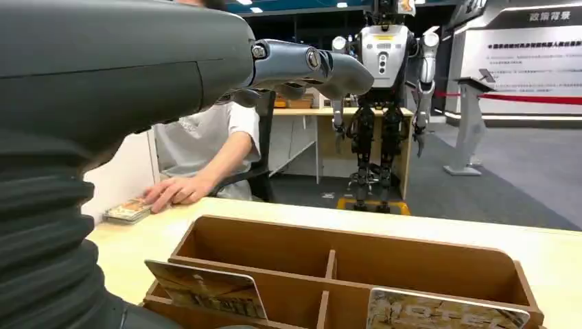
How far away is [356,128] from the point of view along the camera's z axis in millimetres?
1810

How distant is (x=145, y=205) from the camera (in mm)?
527

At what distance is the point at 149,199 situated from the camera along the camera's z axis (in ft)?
1.728

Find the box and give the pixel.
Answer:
(425, 256)

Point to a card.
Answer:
(206, 288)
